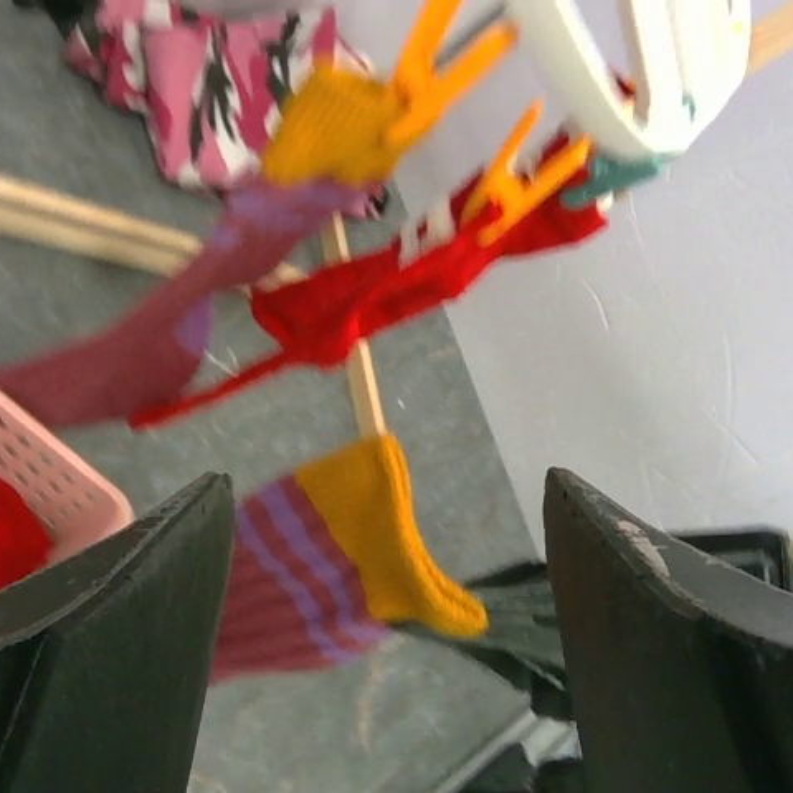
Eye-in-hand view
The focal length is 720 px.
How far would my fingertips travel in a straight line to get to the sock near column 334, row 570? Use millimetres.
101 millimetres
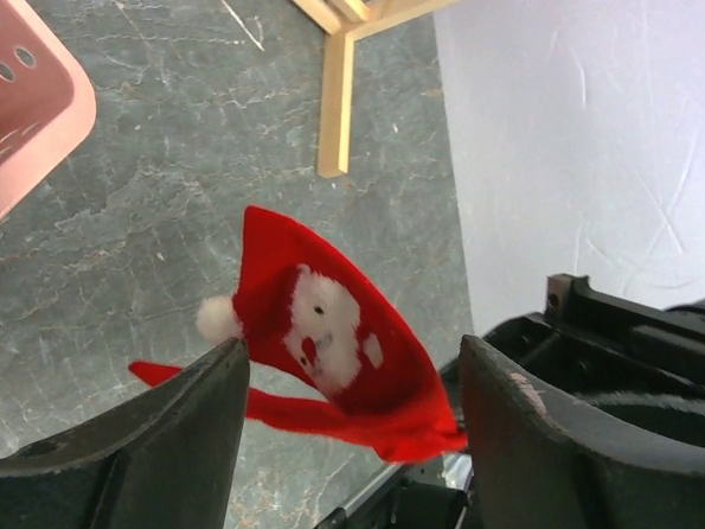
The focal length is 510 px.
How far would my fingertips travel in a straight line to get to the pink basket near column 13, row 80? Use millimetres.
162 millimetres
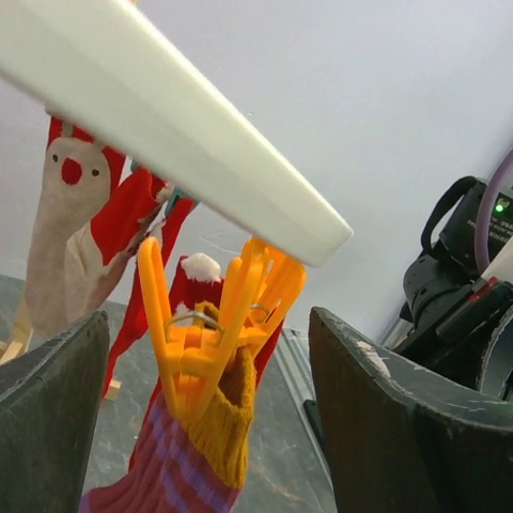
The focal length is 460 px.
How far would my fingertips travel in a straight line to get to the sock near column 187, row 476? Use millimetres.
85 millimetres
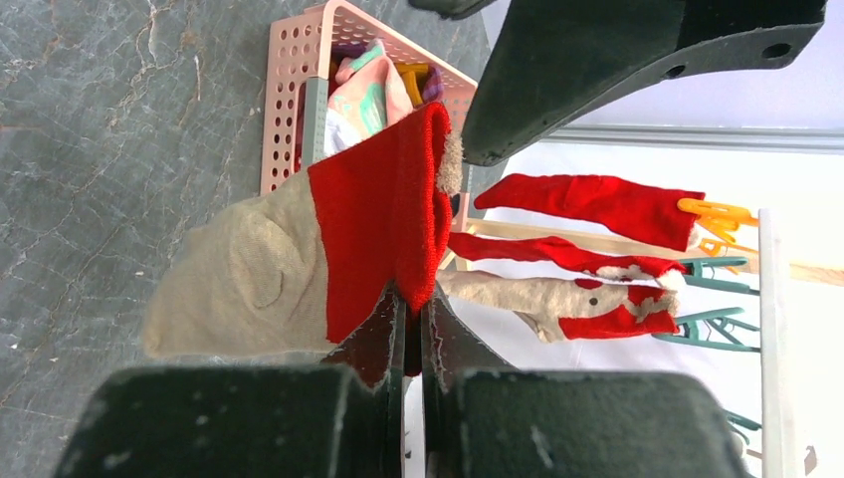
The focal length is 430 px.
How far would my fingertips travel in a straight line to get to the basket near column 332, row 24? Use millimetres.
271 millimetres
